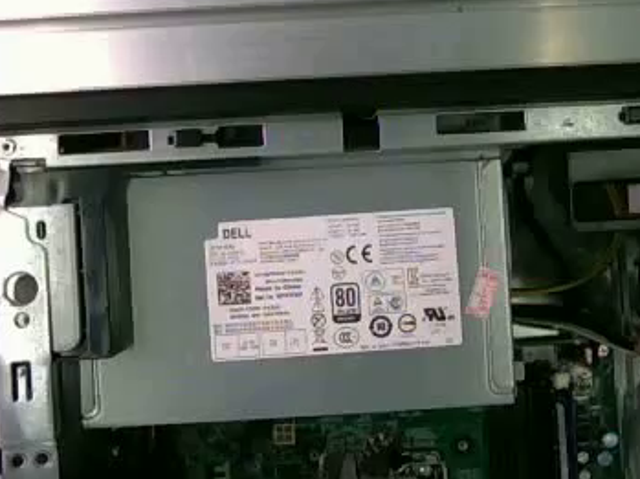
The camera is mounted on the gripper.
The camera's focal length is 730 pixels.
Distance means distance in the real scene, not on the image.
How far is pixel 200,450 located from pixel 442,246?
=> ~198 millimeters
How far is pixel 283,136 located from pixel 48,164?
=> ~69 millimeters
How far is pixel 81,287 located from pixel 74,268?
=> ~6 millimeters
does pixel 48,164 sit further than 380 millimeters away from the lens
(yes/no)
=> no
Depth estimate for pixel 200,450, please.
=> ~365 millimeters
